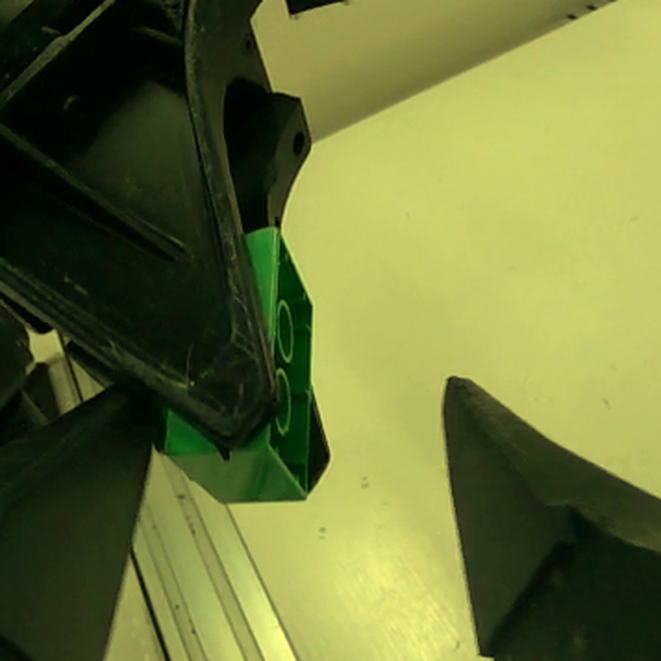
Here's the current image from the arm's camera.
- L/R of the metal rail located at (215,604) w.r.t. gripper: left
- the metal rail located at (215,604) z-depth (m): 0.42
